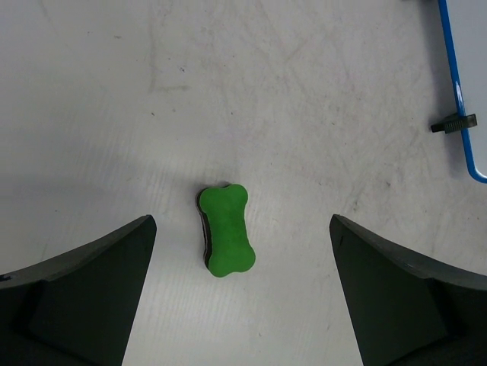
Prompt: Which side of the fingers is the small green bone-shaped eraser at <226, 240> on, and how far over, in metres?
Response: 0.013m to the left.

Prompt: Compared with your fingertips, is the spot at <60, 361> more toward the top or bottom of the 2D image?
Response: Bottom.

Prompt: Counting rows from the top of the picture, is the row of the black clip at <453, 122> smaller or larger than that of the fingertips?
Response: Smaller.

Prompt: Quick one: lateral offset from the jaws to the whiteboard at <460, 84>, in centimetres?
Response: 23.4cm to the right.

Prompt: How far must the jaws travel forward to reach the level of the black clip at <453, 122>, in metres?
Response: 0.178m.

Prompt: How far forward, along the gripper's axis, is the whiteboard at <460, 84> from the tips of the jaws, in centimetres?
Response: 20.7cm.

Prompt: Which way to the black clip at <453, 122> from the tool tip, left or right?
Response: Right.

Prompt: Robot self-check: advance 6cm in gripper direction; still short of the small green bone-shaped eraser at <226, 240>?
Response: No.

